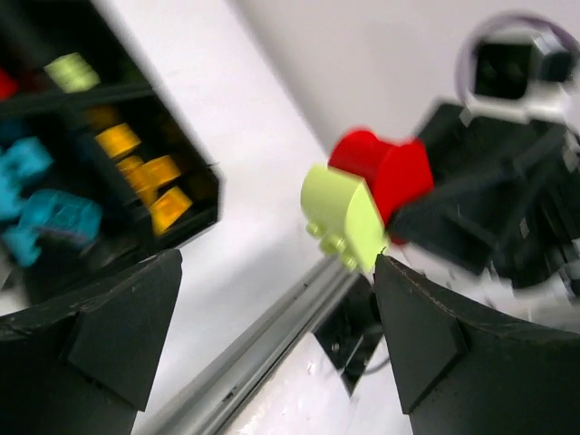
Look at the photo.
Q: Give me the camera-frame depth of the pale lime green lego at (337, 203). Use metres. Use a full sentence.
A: The range from the camera to the pale lime green lego at (337, 203) is 0.159 m.
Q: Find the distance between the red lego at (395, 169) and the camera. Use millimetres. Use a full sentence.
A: The camera sees the red lego at (395, 169) at a depth of 164 mm.
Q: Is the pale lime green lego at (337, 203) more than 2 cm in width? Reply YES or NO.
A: YES
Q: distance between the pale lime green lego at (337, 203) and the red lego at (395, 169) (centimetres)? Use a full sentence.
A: Going straight from the pale lime green lego at (337, 203) to the red lego at (395, 169) covers 3.2 cm.
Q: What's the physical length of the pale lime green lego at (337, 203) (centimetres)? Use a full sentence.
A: The longest side of the pale lime green lego at (337, 203) is approximately 5.7 cm.
